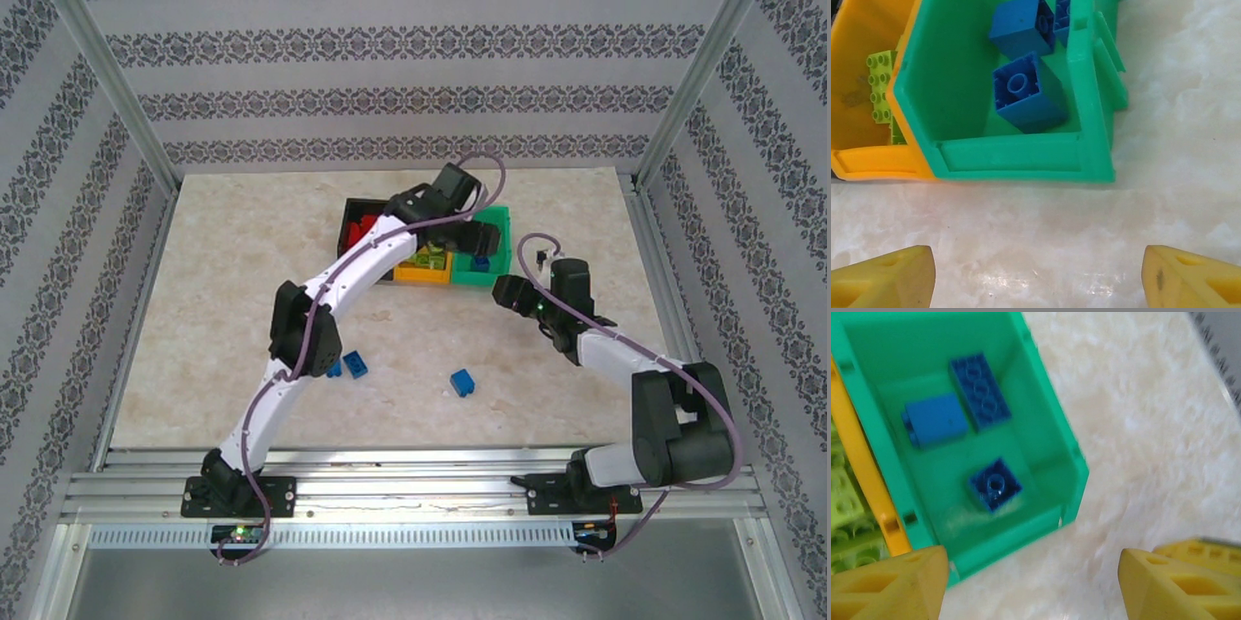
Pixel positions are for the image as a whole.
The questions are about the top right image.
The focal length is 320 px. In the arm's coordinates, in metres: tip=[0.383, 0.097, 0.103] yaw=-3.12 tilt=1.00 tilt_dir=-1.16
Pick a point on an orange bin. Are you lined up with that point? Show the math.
Orange bin: pixel (861, 51)
Where the gripper would land if lowered vertically: (1125, 274)
Error right in the picture ≈ -0.201 m
Error up in the picture ≈ 0.190 m
Picture right, in the arm's axes = (cos(yaw), sin(yaw)) = (cos(-3.12), sin(-3.12)) = (-1.000, -0.022)
Picture up, in the arm's axes = (-sin(yaw), cos(yaw)) = (0.022, -1.000)
Move = error right × picture right + error up × picture up = -0.201 × (-1.000, -0.022) + 0.190 × (0.022, -1.000) = (0.205, -0.186) m
New position = tip + move = (0.383, 0.097) + (0.205, -0.186) = (0.588, -0.089) m
Length of the move = √(0.205² + (-0.186)²) = 0.277 m
Lined up (within 0.02 m)? 0.277 ≥ 0.02, so no
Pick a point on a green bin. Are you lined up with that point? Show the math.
Green bin: pixel (1090, 148)
Where the gripper would land if lowered vertically: (1125, 274)
Error right in the picture ≈ 0.002 m
Error up in the picture ≈ 0.054 m
Picture right, in the arm's axes = (cos(yaw), sin(yaw)) = (cos(-3.12), sin(-3.12)) = (-1.000, -0.022)
Picture up, in the arm's axes = (-sin(yaw), cos(yaw)) = (0.022, -1.000)
Move = error right × picture right + error up × picture up = 0.002 × (-1.000, -0.022) + 0.054 × (0.022, -1.000) = (-0.001, -0.054) m
New position = tip + move = (0.383, 0.097) + (-0.001, -0.054) = (0.382, 0.043) m
Length of the move = √((-0.001)² + (-0.054)²) = 0.054 m
Lined up (within 0.02 m)? 0.054 ≥ 0.02, so no
